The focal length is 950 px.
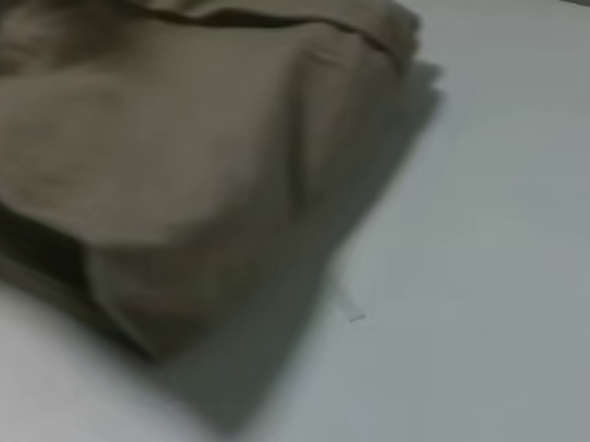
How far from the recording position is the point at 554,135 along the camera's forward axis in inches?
21.68

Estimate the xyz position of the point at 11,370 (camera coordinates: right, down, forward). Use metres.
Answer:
(-0.124, 0.066, 0.431)

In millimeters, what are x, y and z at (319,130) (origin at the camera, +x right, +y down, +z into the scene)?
(13, -47, 501)

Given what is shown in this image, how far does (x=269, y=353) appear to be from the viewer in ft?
1.428

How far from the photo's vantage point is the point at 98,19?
55.7 cm

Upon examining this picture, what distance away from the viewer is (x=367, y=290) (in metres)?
0.475

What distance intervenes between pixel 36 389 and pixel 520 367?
218 mm

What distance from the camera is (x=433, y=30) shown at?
616 millimetres

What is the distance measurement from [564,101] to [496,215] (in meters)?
0.111

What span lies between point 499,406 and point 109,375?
0.176 metres

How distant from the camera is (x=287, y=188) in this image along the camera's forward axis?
0.488 meters

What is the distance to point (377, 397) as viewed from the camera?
16.64 inches

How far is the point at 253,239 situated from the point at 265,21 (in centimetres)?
14.9

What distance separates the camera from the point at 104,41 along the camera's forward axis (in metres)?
0.546

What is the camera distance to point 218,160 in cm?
46.7

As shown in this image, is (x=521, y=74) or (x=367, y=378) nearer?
(x=367, y=378)

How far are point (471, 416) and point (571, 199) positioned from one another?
0.518 ft

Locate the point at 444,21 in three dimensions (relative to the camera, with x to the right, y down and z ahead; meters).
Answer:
(0.097, -0.129, 0.622)

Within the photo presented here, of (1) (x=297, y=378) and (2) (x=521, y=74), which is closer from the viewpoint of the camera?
(1) (x=297, y=378)

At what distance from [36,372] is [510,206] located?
25.4cm
